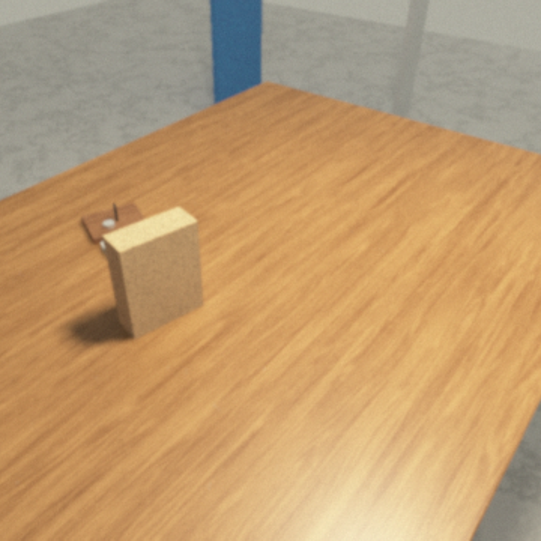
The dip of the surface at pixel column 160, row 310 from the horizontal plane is 90 degrees.
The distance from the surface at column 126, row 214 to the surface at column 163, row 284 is 27.5 centimetres.
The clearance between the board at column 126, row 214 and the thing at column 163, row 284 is 17.0 centimetres.
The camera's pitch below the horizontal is 38 degrees.
